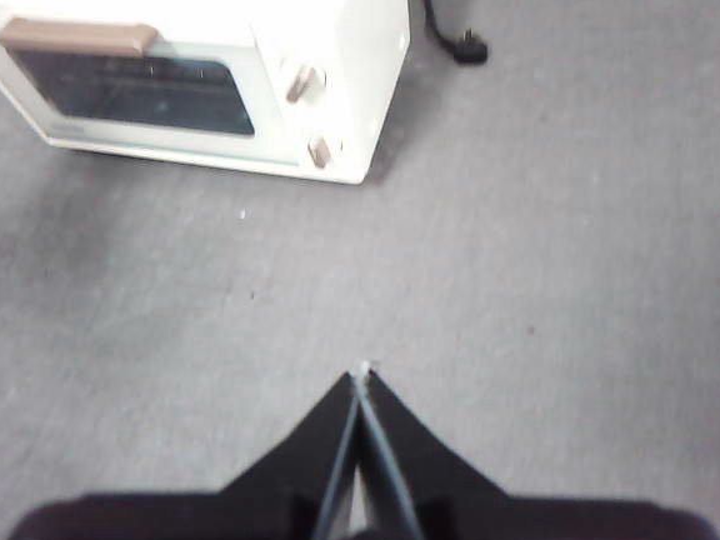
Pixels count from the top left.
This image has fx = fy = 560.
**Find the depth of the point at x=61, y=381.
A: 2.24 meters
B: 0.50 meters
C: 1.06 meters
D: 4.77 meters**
B

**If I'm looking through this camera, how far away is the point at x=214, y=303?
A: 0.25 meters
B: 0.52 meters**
B

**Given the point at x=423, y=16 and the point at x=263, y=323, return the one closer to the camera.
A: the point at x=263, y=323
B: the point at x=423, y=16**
A

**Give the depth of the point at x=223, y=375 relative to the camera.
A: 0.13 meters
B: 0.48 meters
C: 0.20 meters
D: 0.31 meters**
B

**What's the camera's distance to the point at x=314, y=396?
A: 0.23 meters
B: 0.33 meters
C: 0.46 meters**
C

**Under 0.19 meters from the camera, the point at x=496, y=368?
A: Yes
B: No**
B

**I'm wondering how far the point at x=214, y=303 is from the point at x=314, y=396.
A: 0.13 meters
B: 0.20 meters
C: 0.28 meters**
A

